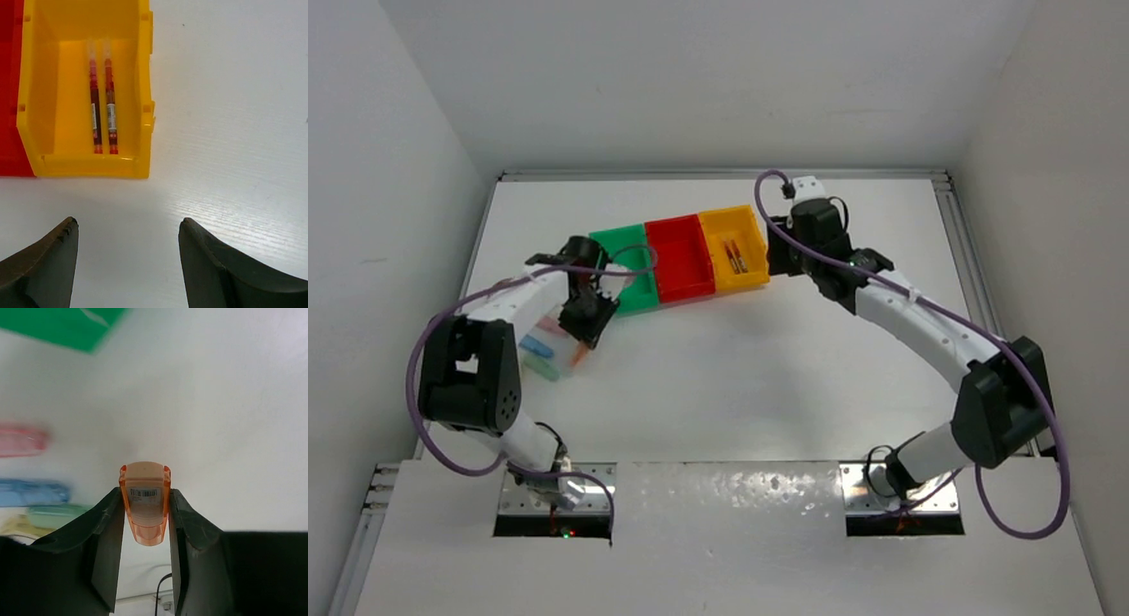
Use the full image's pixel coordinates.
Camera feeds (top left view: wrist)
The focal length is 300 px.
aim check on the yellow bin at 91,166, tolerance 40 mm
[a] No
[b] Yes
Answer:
[a]
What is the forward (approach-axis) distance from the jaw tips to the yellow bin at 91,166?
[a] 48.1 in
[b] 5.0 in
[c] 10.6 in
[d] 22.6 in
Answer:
[b]
